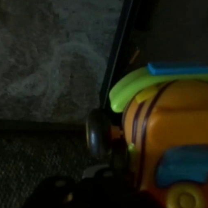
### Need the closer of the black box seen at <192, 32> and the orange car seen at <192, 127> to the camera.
That would be the orange car.

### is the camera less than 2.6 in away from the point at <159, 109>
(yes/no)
No

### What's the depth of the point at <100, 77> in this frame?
The point at <100, 77> sits about 26 cm away.

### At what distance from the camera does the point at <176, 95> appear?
Roughly 14 cm.

